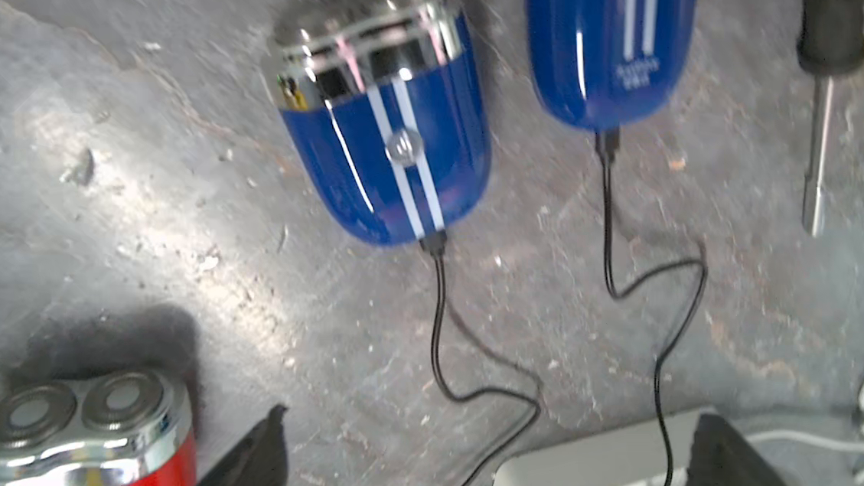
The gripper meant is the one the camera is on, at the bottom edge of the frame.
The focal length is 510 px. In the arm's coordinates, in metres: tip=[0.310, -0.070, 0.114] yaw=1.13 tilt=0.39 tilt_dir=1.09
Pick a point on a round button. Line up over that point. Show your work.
Round button: at (403, 148)
Going straight down, the gripper lands at: (394, 235)
Gap right in the image ≈ 0.005 m
Gap up in the image ≈ 0.028 m
Image right, in the arm's axes = (cos(yaw), sin(yaw)) = (cos(1.13), sin(1.13)) = (0.427, 0.904)
Image up, in the arm's axes = (-sin(yaw), cos(yaw)) = (-0.904, 0.427)
Move = gap right · image right + gap up · image up = 0.005 · (0.427, 0.904) + 0.028 · (-0.904, 0.427) = (-0.023, 0.016) m
Goal = tip + move = (0.310, -0.070) + (-0.023, 0.016) = (0.287, -0.054) m
Distance to move = √((-0.023)² + 0.016²) = 0.028 m
Lined up before the move (within 0.02 m)? 0.028 ≥ 0.02, so no
